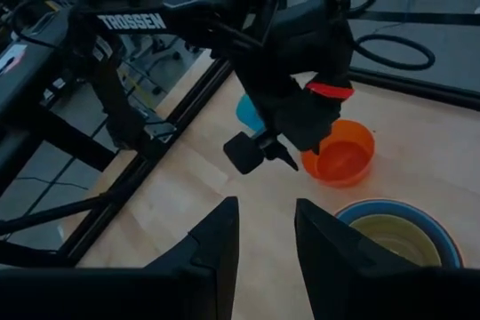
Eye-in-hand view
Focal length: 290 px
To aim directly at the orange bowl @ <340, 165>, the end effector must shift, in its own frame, down.
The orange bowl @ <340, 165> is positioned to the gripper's right.
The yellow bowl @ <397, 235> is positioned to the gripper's right.
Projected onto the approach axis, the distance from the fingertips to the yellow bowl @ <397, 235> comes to 22.2 centimetres.
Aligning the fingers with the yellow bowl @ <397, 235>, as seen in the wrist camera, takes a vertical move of 16.6 centimetres down.
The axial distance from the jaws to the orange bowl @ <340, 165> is 37.5 centimetres.
